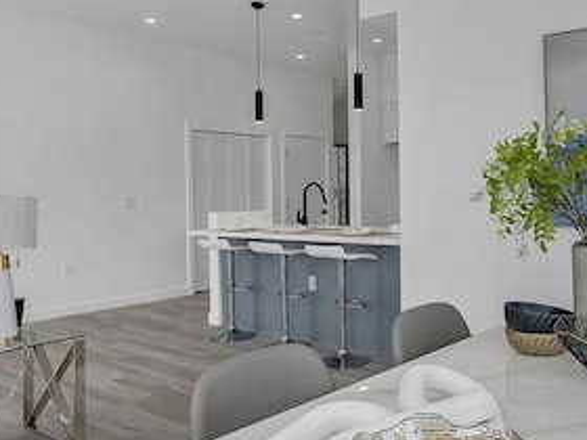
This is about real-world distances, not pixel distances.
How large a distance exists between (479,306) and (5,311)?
94.7 inches

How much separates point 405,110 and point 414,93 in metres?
0.12

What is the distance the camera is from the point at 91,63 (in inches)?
276

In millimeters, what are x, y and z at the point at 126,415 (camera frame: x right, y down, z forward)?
(-868, 1064, 3811)

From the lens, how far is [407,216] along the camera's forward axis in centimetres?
398

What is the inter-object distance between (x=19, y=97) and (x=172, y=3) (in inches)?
67.5

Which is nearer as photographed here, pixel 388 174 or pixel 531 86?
pixel 531 86

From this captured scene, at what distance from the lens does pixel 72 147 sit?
6.89 m

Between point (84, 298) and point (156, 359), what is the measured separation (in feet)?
7.34

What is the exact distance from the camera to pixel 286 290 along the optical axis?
5354mm

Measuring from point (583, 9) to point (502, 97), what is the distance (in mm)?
648

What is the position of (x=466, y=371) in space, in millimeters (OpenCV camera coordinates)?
(441, 384, 1585)

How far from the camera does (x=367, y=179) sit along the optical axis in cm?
698

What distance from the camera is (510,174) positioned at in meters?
1.46

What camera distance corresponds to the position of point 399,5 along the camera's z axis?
3.99m

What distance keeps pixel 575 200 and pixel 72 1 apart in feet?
18.7

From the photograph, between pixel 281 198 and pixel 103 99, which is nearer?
pixel 103 99

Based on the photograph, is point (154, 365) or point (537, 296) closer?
point (537, 296)

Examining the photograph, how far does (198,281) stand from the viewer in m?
8.01

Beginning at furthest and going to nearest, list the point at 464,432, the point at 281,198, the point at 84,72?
1. the point at 281,198
2. the point at 84,72
3. the point at 464,432

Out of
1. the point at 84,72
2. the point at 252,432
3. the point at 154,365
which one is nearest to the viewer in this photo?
the point at 252,432

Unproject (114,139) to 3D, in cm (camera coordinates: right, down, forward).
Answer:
(-181, -86, 720)

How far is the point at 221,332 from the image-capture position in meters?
5.87
